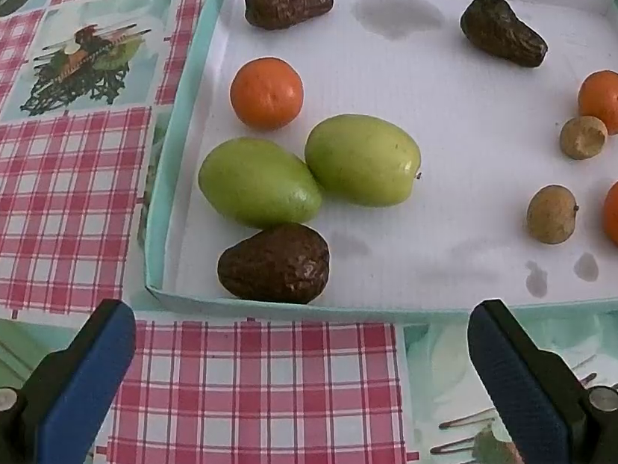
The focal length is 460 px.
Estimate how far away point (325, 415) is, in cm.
16.5
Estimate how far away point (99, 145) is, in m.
0.24
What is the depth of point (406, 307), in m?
0.19
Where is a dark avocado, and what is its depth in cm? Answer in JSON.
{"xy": [275, 262], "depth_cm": 17.3}
